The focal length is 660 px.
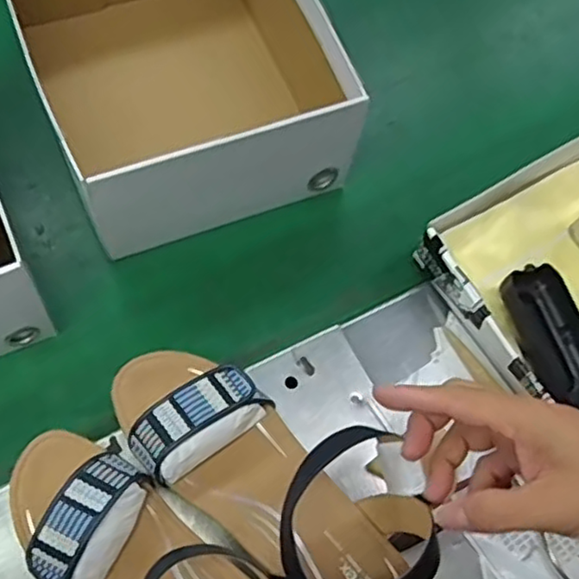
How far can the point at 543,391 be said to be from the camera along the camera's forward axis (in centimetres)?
45.9

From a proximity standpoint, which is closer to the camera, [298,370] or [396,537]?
[396,537]

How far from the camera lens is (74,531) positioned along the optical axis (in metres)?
0.359

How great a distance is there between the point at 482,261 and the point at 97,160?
0.451 m

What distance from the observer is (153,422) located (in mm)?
397

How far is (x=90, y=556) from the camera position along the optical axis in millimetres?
362

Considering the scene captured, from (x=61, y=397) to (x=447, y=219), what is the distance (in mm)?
319

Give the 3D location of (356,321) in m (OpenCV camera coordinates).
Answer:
(0.051, 0.028, 0.520)

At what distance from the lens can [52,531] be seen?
1.186ft

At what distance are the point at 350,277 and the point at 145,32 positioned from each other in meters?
0.367

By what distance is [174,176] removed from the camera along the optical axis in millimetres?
537

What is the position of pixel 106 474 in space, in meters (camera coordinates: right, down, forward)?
(-0.112, 0.113, 0.382)

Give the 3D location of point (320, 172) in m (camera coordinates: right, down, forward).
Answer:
(0.024, -0.091, 0.569)

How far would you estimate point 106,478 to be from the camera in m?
0.379

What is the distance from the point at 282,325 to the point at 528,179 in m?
0.225

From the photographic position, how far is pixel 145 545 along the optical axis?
388 millimetres

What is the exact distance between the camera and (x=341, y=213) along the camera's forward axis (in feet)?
1.955

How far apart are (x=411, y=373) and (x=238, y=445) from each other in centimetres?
15.4

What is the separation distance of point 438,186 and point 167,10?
1.089 ft
